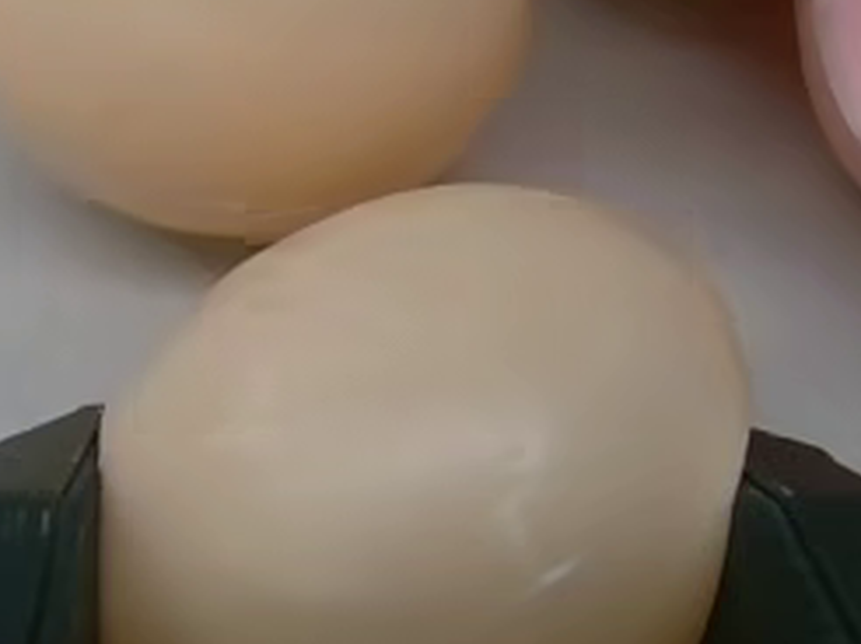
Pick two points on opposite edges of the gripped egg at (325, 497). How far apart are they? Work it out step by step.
Actual span ≈ 3.9 cm
Endpoints: (103, 497), (733, 497)
Span in pixels = 733 − 103 = 630 px
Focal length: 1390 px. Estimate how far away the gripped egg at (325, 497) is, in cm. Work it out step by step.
Distance = focal length × actual span / span in pixels = 1390 × 3.9 / 630 = 8.6 cm
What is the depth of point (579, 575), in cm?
8.0
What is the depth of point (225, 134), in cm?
10.7
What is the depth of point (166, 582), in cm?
8.4
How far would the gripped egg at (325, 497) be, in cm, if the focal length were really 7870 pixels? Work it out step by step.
Distance = focal length × actual span / span in pixels = 7870 × 3.9 / 630 = 48.7 cm
